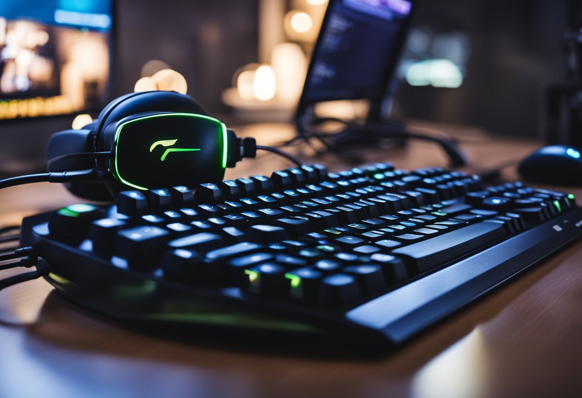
Which has the larger depth value, the headset ear cup at column 76, row 163 or the black keyboard key at column 450, row 245? Tell me briefly.
=> The headset ear cup is the farther one.
Can you tell how far the green logo on ear cup at column 170, row 149 is from the camera? Tell me briefly.
=> 624 mm from the camera.
What is the Euclidean distance between the green logo on ear cup at column 170, row 149 and the black keyboard key at column 450, row 245? Tell me briefly.
=> Just about 230 mm.
Can you see whether the point at column 75, row 141 or the point at column 386, row 267 is farther from the camera? Tell me briefly.
=> The point at column 75, row 141.
nearer the camera? the point at column 298, row 341 or the point at column 21, row 87
Tell me briefly.
=> The point at column 298, row 341 is closer to the camera.
